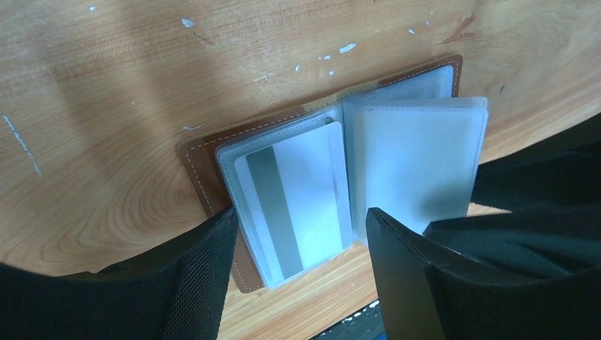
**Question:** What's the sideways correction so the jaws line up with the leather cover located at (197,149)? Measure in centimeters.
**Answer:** 4.7 left

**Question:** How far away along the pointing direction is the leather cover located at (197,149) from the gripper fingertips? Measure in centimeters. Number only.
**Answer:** 1.1

